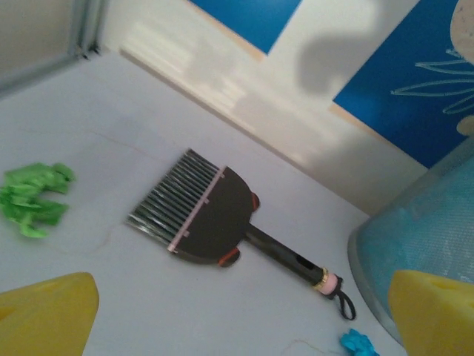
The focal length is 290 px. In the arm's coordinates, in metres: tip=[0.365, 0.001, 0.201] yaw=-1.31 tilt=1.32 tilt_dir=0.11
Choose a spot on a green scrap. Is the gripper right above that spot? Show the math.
Green scrap: at (33, 198)
Going straight down, the gripper lands: below the image
Offset right in the image ≈ -0.108 m
Offset up in the image ≈ 0.125 m
Image right, in the arm's axes = (cos(yaw), sin(yaw)) = (cos(-1.31), sin(-1.31)) = (0.258, -0.966)
Image up, in the arm's axes = (-sin(yaw), cos(yaw)) = (0.966, 0.258)
Move = offset right * image right + offset up * image up = -0.108 * (0.258, -0.966) + 0.125 * (0.966, 0.258) = (0.093, 0.137) m
New position = tip + move = (0.365, 0.001) + (0.093, 0.137) = (0.458, 0.138) m
Distance to move = sqrt(0.093^2 + 0.137^2) = 0.166 m
Lined up (within 0.02 m)? 0.166 >= 0.02, so no
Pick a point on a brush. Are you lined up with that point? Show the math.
Brush: at (211, 214)
Going straight down, the gripper lands: below the image
Offset right in the image ≈ 0.055 m
Offset up in the image ≈ 0.172 m
Image right, in the arm's axes = (cos(yaw), sin(yaw)) = (cos(-1.31), sin(-1.31)) = (0.258, -0.966)
Image up, in the arm's axes = (-sin(yaw), cos(yaw)) = (0.966, 0.258)
Move = offset right * image right + offset up * image up = 0.055 * (0.258, -0.966) + 0.172 * (0.966, 0.258) = (0.180, -0.009) m
New position = tip + move = (0.365, 0.001) + (0.180, -0.009) = (0.545, -0.008) m
Distance to move = sqrt(0.180^2 + (-0.009)^2) = 0.180 m
Lined up (within 0.02 m)? 0.180 >= 0.02, so no
